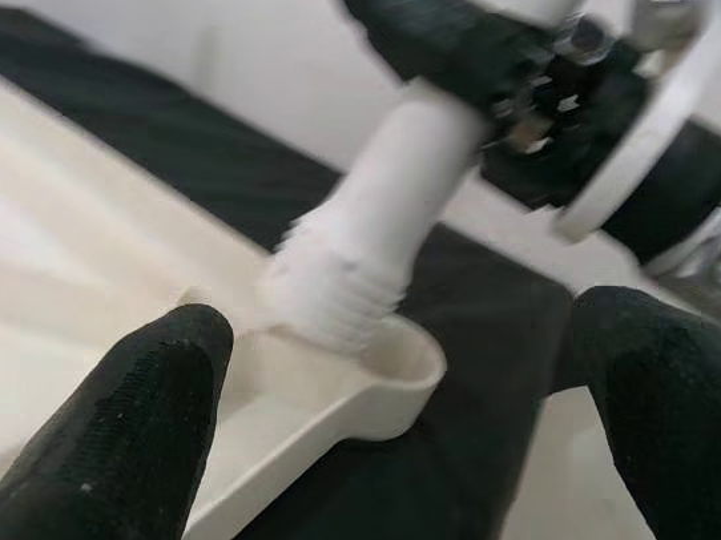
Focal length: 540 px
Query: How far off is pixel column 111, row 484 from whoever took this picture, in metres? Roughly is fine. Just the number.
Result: 0.06
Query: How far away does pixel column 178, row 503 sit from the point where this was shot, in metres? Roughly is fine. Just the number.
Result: 0.07
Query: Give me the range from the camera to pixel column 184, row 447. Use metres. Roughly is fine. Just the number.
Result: 0.08
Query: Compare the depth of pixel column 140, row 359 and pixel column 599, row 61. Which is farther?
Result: pixel column 599, row 61
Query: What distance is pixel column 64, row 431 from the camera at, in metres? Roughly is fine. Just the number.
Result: 0.06
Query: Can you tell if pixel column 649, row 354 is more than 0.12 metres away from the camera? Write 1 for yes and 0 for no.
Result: 0
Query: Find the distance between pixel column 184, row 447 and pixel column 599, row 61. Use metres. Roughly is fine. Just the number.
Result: 0.13
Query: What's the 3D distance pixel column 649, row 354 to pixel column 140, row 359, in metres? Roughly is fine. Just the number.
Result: 0.07
